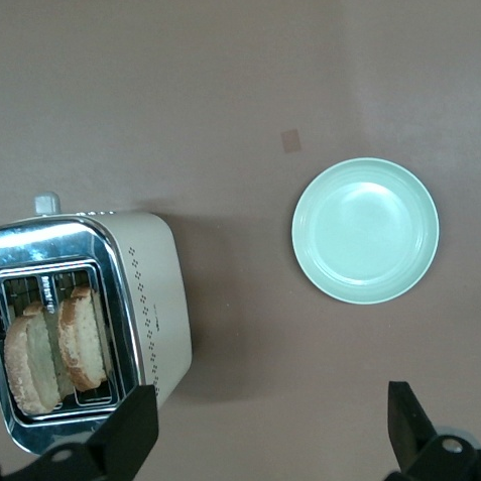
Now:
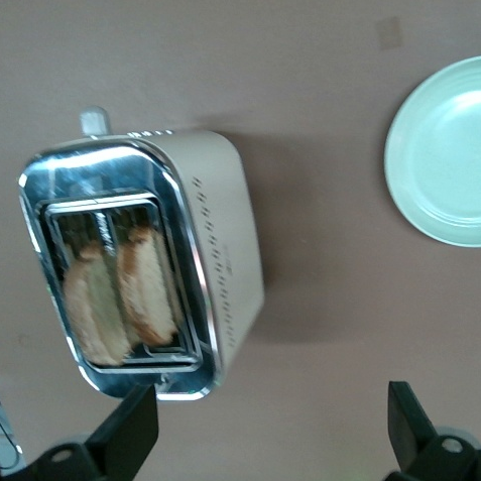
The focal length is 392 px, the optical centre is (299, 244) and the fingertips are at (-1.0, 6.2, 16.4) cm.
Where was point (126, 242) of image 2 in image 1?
[67, 298]
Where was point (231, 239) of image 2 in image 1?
[160, 300]
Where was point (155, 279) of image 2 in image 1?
[90, 331]
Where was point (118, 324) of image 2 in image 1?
[51, 375]
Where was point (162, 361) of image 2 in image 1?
[90, 412]
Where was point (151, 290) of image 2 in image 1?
[86, 339]
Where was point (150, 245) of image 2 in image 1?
[88, 301]
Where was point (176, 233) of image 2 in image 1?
[112, 292]
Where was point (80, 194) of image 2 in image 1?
[29, 260]
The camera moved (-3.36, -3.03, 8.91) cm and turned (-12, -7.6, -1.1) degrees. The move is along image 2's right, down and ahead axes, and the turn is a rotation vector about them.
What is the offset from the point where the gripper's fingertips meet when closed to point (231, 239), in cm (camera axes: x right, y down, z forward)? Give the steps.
In image 1: (160, 300)
Lens distortion: small
Without the rotation = (160, 300) rotated by (12, 7.6, 1.1) degrees = (217, 215)
Parallax in y = 215 - 239 = -24 px
Pixels from centre = 215 - 244 = -29 px
Depth = (focal length · move down - pixels from centre · move ahead) / parallax = (392 · (-3.03) - (-29) · 8.91) / (-24) = (-1187.76 - (-258.39)) / (-24) = -929.37 / (-24) = 38.7 cm
Right of the camera = (x - centre x) · depth / focal length = (231 - 299) · 38.7 / 392 = -6.7 cm
Down from the camera = (y - centre y) · depth / focal length = (239 - 244) · 38.7 / 392 = -0.5 cm
From the fingertips = (right, down, depth) - fingertips = (-6.7, -0.5, 38.7) - (-1.0, 6.2, 16.4) = (-5.7, -6.7, 22.3) cm
Is that point where the fingertips would close? no
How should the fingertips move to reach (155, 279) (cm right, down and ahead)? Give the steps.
In image 1: (90, 331)
Lens distortion: small
Without the rotation = (90, 331) rotated by (12, 7.6, 1.1) degrees = (156, 242)
Parallax in y = 242 - 279 = -37 px
Pixels from centre = 242 - 244 = -2 px
Depth = (focal length · move down - pixels from centre · move ahead) / parallax = (392 · (-3.03) - (-2) · 8.91) / (-37) = (-1187.76 - (-17.82)) / (-37) = -1169.94 / (-37) = 31.6 cm
Right of the camera = (x - centre x) · depth / focal length = (155 - 299) · 31.6 / 392 = -11.6 cm
Down from the camera = (y - centre y) · depth / focal length = (279 - 244) · 31.6 / 392 = 2.8 cm
From the fingertips = (right, down, depth) - fingertips = (-11.6, 2.8, 31.6) - (-1.0, 6.2, 16.4) = (-10.6, -3.4, 15.2) cm
Is that point where the fingertips would close? no
